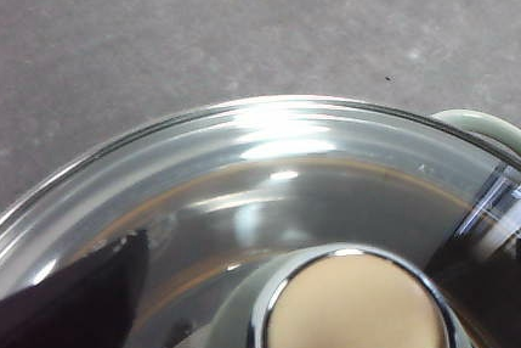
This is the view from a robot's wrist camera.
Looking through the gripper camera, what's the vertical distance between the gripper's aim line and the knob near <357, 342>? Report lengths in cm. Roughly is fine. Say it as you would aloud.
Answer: Down one centimetre
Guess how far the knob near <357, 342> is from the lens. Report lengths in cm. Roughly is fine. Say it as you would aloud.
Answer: Twelve centimetres
